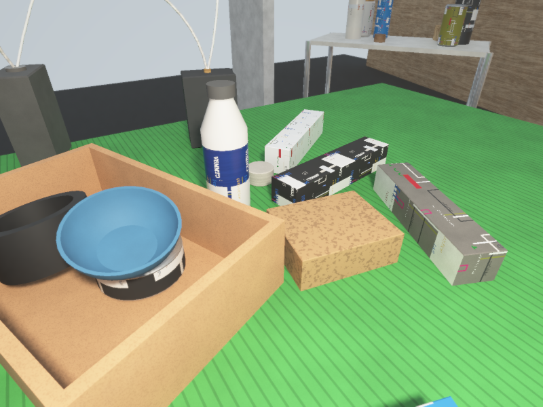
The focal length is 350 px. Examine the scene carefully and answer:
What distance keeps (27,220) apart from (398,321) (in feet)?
1.257

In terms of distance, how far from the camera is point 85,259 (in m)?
0.294

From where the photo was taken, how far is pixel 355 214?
1.232 feet

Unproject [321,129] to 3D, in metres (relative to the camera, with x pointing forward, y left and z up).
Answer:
(0.669, -0.096, 0.142)

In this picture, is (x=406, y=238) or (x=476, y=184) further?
(x=476, y=184)

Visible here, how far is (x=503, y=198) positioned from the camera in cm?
47.7

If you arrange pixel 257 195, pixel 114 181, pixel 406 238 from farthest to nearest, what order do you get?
1. pixel 257 195
2. pixel 114 181
3. pixel 406 238

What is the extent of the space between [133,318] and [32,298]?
0.104 metres

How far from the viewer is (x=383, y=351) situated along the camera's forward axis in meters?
0.279

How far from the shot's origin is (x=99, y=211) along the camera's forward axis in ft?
1.057

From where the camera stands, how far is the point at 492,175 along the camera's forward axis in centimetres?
53.4

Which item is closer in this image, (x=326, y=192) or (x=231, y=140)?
(x=231, y=140)

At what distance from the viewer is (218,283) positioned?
248 millimetres

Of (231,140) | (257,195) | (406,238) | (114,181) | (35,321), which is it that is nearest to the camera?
(35,321)

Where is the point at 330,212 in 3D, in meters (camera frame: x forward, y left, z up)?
(0.378, -0.064, -0.010)

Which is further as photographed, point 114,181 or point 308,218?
point 114,181

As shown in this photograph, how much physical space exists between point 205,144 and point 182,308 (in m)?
0.208

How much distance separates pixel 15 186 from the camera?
38.4cm

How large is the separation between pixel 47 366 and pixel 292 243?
221mm

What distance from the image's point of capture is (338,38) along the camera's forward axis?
1345mm

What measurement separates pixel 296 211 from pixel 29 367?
0.261 m

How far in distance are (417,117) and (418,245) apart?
0.464 m

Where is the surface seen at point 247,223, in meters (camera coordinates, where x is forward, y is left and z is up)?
(0.321, 0.022, -0.018)
